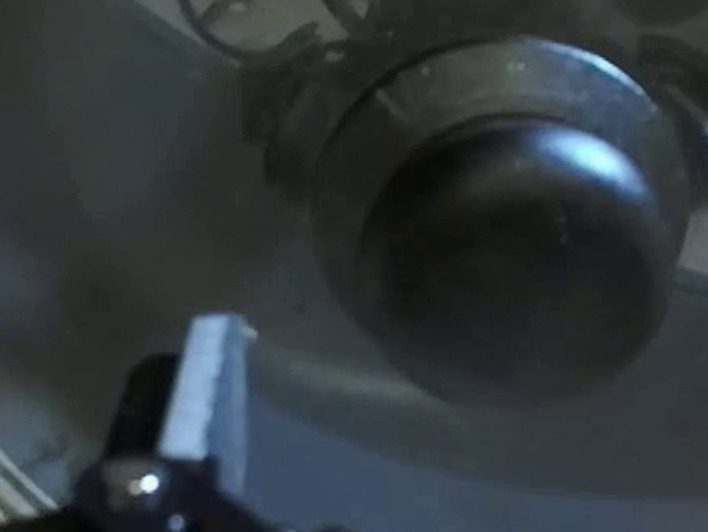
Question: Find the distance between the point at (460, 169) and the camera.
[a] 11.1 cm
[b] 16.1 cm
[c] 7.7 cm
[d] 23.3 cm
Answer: b

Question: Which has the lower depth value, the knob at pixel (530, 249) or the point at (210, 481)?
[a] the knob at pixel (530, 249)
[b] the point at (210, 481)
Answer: b

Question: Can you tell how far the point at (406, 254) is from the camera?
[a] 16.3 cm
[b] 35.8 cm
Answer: a

